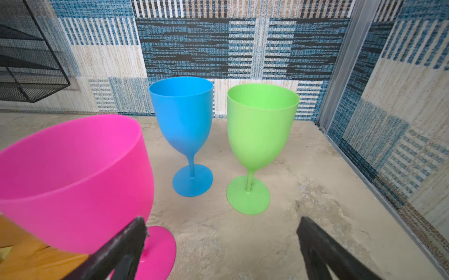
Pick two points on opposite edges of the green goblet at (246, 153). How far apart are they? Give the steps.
Physical size ≈ 18.4 cm
Edges: (231, 205), (267, 84)
Size in pixels = √((267 − 231)² + (205 − 84)²) = 126 px
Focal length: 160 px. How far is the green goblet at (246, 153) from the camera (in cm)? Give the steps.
Depth = focal length × physical size ÷ size in pixels = 160 × 18.4 ÷ 126 = 23.4 cm
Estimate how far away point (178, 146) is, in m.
0.23
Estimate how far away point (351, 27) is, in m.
0.39
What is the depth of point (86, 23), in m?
0.43
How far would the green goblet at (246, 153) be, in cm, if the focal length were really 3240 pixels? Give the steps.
Depth = focal length × physical size ÷ size in pixels = 3240 × 18.4 ÷ 126 = 473.1 cm
